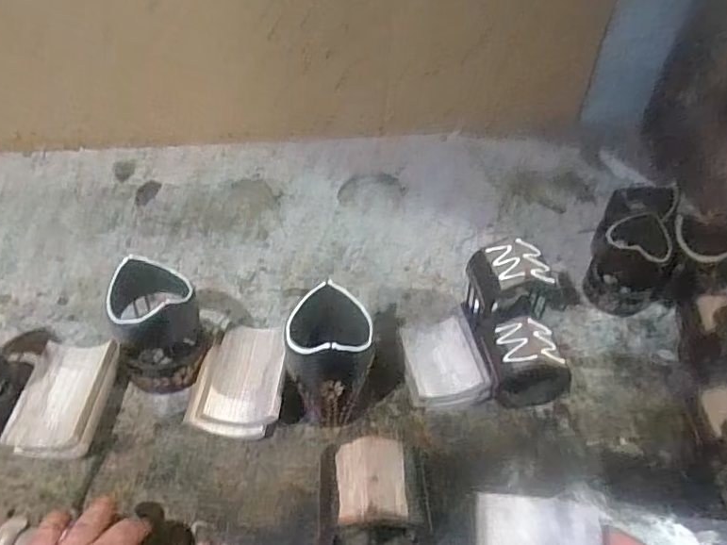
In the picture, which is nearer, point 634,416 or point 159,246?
point 634,416

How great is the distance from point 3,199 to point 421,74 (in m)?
0.632

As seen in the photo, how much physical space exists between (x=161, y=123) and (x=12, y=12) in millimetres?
236

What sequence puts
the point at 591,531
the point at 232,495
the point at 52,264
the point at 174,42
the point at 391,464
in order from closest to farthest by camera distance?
the point at 591,531 → the point at 391,464 → the point at 232,495 → the point at 52,264 → the point at 174,42

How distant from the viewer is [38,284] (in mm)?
657

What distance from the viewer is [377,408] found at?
1.855 feet

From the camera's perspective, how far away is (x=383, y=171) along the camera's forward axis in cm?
84.5

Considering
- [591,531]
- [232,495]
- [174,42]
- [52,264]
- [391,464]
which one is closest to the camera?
[591,531]

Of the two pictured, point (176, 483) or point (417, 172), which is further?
point (417, 172)

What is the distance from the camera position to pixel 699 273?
2.103ft

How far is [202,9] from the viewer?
748 millimetres

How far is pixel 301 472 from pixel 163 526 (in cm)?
12.3

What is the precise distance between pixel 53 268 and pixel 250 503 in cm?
40.4

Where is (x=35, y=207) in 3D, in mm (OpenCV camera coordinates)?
(-451, -89, 748)

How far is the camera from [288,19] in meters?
0.771

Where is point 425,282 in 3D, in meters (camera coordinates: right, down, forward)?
(0.075, 0.012, 0.688)

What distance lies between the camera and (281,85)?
2.754 ft

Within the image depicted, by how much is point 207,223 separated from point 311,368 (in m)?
0.317

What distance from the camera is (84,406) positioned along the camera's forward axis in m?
0.514

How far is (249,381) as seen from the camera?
0.549 m

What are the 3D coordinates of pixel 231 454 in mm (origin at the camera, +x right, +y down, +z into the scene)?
(-123, 169, 514)

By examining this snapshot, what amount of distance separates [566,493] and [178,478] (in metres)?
0.349
